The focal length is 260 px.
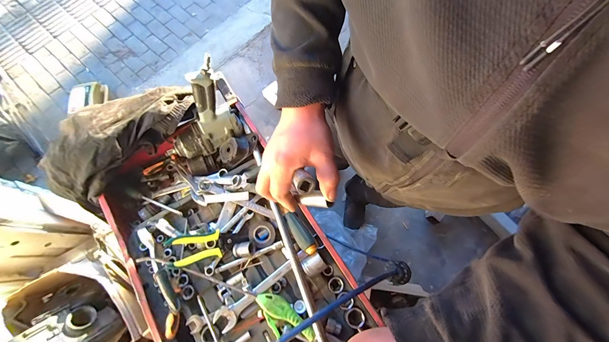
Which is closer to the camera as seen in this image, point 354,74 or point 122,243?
point 354,74

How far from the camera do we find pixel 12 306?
977 millimetres

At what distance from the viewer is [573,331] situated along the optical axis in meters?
0.228

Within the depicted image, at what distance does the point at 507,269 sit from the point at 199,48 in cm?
204.4

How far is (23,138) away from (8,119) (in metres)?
0.113

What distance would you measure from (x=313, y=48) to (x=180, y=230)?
471 mm

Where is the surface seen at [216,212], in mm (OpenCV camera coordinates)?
(-202, 97, 592)

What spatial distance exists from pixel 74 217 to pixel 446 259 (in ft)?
5.792

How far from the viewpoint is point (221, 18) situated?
1.870 metres

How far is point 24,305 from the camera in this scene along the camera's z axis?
3.301 feet

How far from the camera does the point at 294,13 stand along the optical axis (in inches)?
13.13

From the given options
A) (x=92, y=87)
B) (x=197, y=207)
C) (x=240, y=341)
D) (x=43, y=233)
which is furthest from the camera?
(x=92, y=87)

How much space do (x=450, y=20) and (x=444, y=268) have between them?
1347 mm

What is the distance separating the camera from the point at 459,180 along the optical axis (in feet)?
1.011

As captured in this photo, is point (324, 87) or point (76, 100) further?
point (76, 100)

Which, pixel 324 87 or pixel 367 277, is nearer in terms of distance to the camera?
pixel 324 87

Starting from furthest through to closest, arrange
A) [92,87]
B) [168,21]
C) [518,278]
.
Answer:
[168,21] > [92,87] > [518,278]

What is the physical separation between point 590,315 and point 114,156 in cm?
73.2

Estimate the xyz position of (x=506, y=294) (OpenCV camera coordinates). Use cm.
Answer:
(20.2, 12.3, 25.6)

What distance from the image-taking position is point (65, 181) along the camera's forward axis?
1.697 ft

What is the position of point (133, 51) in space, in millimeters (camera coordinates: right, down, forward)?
(-1194, -838, 1792)

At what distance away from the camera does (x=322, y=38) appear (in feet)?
1.101

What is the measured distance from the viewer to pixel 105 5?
189.1 centimetres
